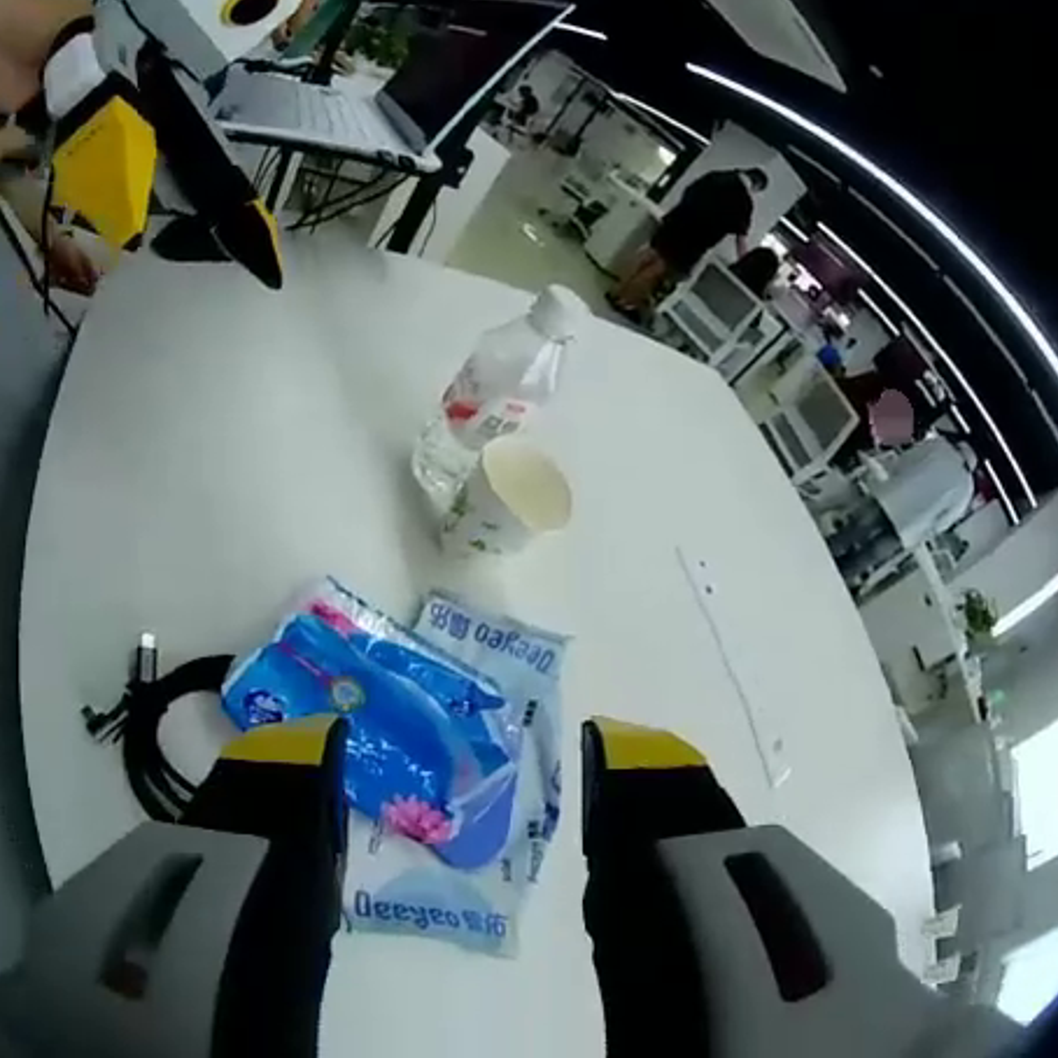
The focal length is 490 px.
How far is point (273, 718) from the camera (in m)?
0.206
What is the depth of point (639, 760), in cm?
8.2
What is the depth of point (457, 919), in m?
0.188
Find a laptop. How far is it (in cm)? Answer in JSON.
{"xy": [397, 124], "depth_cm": 48.2}
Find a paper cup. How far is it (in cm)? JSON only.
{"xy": [516, 492], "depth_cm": 29.9}
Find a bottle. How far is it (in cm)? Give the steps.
Location: (499, 388)
Edge pixels: (467, 359), (527, 418)
Size in pixels = √((527 - 467)² + (418 - 359)²) = 84 px
Physical size ≈ 5.4 cm
Depth = focal length · physical size / size in pixels = 490 · 5.4 / 84 = 31.5 cm
